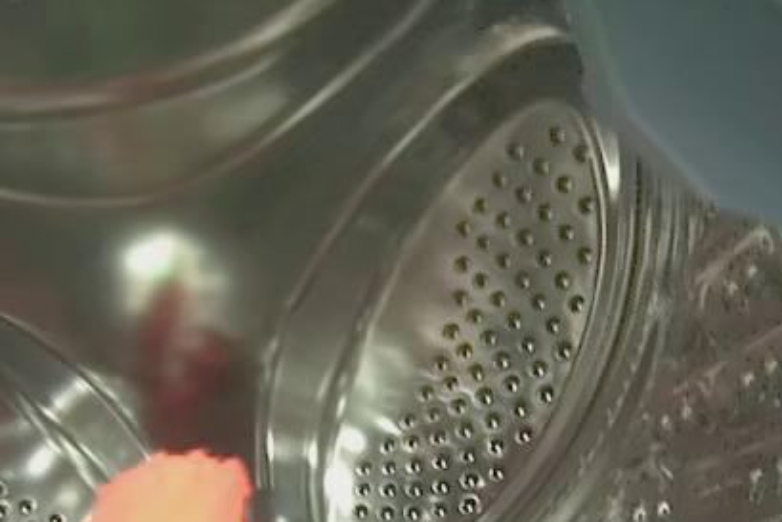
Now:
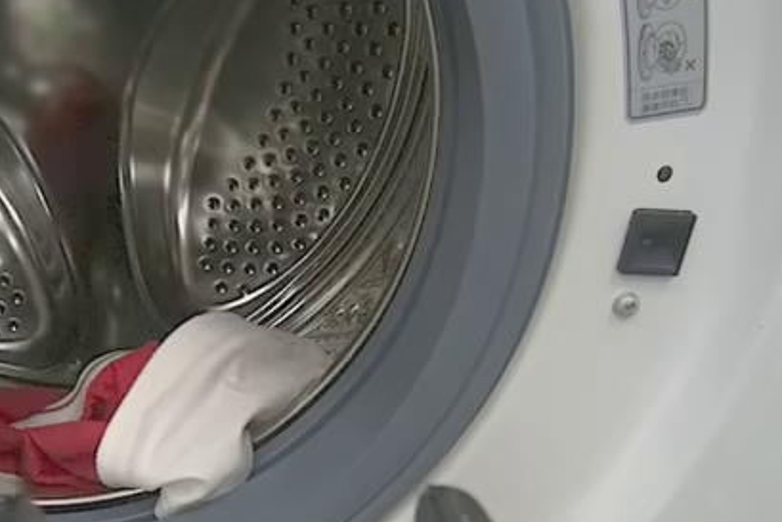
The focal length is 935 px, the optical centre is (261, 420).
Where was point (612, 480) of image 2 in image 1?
out of view
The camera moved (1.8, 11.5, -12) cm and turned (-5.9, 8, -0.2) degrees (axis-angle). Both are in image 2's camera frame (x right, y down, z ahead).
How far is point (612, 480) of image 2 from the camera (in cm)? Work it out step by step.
Same point in image 1: out of view, so can't triangulate
Estimated depth ≈ 33.6 cm
